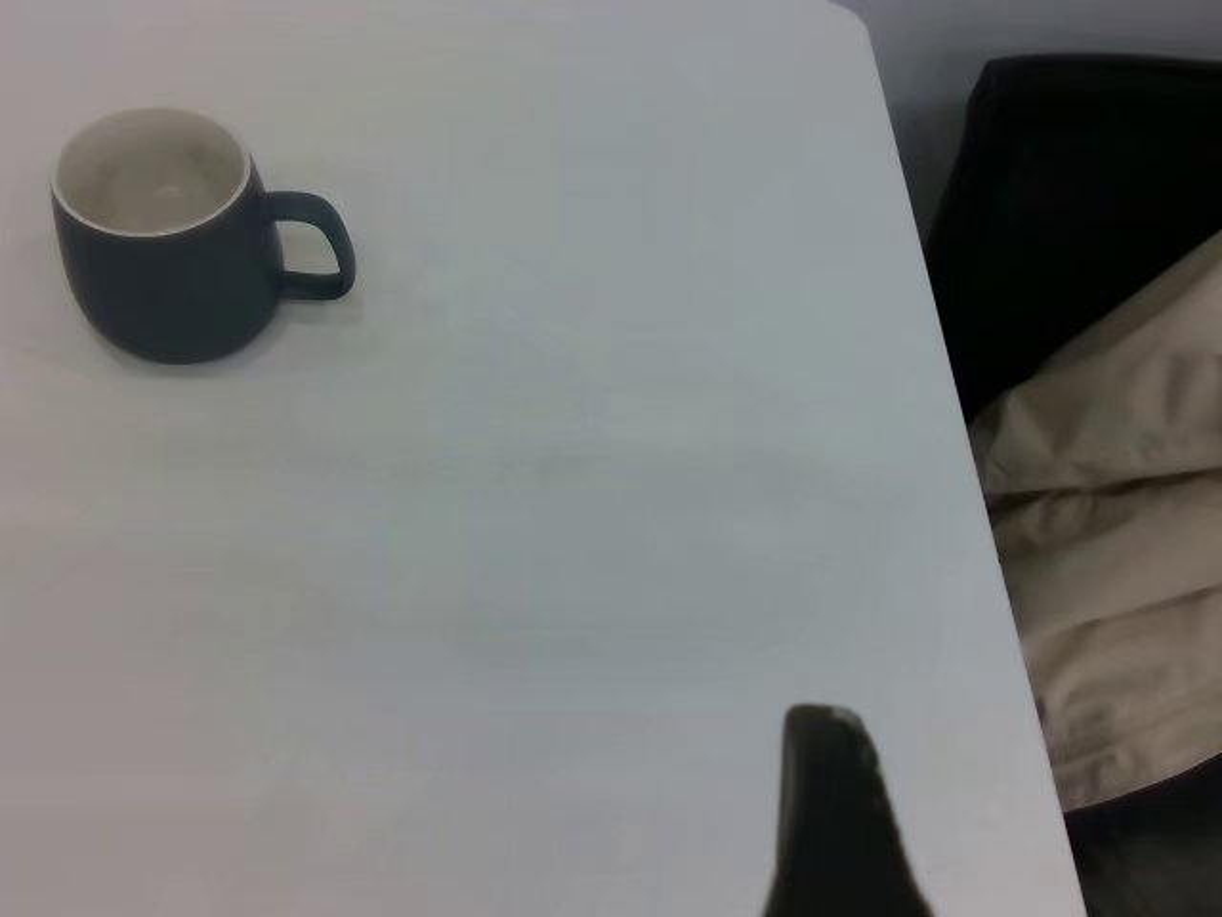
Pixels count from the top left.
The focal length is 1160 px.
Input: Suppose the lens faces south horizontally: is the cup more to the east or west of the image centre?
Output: east
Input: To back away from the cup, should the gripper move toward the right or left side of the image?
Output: right
